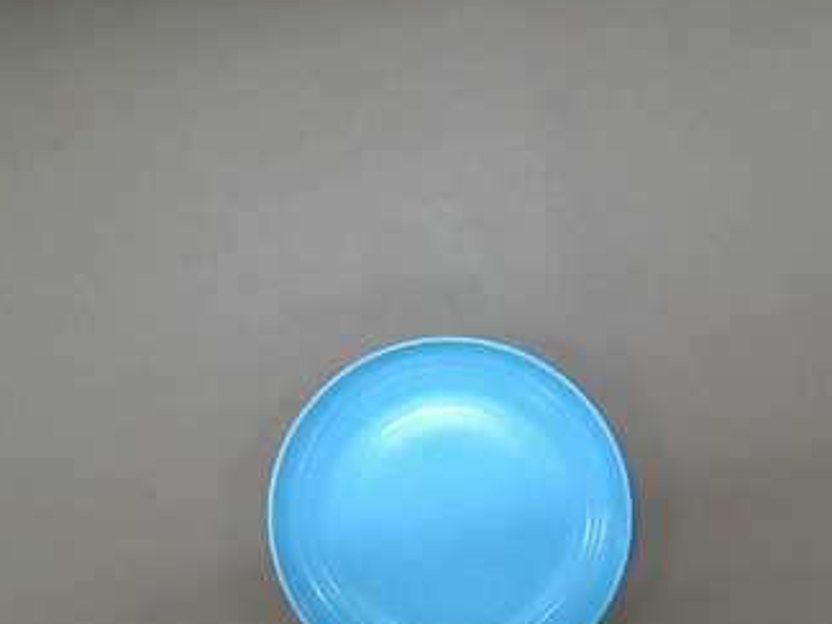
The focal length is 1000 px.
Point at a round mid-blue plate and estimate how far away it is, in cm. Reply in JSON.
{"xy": [449, 492], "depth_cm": 55.8}
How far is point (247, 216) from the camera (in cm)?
56.1
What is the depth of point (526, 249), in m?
0.558
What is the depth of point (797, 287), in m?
0.555
